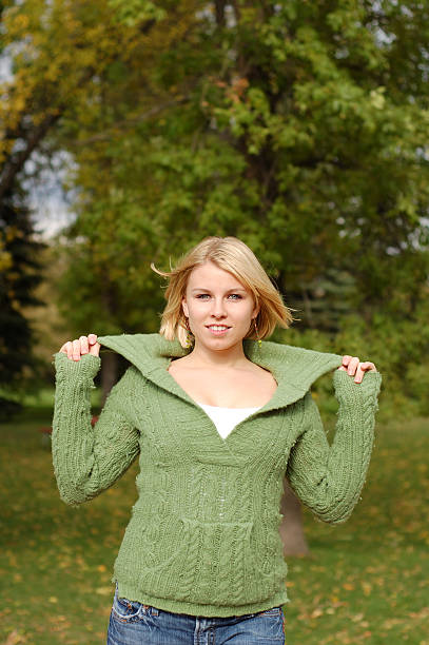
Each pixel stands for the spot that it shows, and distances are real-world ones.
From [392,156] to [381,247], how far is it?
1.19m

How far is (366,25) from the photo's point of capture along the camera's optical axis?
8336 mm

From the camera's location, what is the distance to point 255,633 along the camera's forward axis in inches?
91.1

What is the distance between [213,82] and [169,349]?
6.15 m

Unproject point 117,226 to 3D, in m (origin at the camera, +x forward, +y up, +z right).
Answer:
(8.91, 1.09, -1.09)

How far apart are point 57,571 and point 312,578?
2604 mm

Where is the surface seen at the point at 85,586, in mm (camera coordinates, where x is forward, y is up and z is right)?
(7621, -2545, -1240)

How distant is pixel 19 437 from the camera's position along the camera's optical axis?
20.2 m

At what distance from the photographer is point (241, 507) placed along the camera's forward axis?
7.54 feet

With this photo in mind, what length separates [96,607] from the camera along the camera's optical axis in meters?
6.95

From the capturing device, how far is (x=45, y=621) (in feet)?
21.2

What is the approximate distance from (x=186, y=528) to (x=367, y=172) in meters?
6.46

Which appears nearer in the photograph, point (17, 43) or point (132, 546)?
point (132, 546)

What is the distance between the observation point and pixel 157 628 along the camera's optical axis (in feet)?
7.47

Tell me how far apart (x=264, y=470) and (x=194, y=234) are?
5.57m

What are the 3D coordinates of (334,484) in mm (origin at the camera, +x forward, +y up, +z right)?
(2465, -504, 375)

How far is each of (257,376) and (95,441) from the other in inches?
22.4

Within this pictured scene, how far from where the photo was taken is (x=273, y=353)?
8.94ft

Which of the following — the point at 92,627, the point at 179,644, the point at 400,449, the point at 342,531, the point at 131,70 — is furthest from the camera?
the point at 400,449

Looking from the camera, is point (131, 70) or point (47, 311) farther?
point (47, 311)

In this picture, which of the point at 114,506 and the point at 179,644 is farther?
the point at 114,506

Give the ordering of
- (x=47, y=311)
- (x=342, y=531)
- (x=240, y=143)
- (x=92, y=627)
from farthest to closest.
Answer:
(x=47, y=311) > (x=342, y=531) > (x=240, y=143) > (x=92, y=627)

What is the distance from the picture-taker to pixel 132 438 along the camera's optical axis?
2426 millimetres
